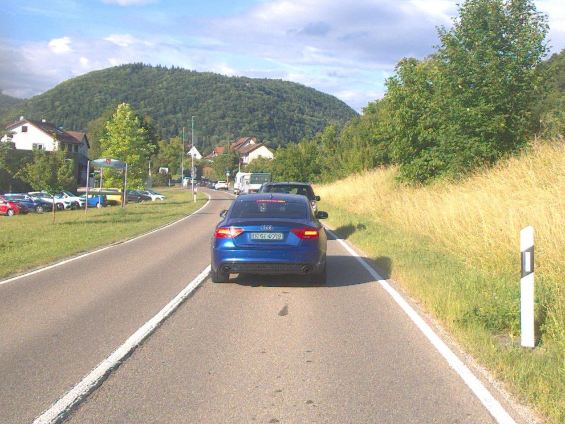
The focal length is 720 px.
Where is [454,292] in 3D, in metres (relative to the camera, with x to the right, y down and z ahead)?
(2.24, 0.99, 9.22)

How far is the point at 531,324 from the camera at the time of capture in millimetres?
6838

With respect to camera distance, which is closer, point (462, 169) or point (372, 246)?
point (372, 246)

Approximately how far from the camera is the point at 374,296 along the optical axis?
10204mm

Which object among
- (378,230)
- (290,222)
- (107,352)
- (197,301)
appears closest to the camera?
(107,352)

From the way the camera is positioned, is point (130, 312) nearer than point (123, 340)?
No

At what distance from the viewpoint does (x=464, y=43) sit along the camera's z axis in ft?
90.7

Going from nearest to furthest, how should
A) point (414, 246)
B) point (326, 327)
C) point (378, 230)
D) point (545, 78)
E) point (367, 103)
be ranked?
point (326, 327), point (414, 246), point (378, 230), point (545, 78), point (367, 103)

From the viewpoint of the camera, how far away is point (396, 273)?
1247 cm

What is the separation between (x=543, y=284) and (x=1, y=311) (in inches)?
255

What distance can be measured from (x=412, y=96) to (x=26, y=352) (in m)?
28.4

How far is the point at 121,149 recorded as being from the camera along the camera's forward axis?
191 feet

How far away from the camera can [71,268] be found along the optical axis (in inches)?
530

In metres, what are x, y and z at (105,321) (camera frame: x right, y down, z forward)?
(-1.99, 1.17, 8.38)

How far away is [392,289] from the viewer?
1078 cm

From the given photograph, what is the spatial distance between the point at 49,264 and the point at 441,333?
9112 millimetres

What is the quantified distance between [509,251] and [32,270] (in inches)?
332

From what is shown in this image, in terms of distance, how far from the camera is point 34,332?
765cm

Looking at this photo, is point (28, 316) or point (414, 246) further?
point (414, 246)

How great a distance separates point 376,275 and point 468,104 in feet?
56.9

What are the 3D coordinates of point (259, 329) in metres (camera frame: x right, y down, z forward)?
(-0.25, 1.22, 7.96)

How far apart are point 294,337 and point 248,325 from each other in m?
0.80

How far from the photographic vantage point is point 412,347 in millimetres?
6972
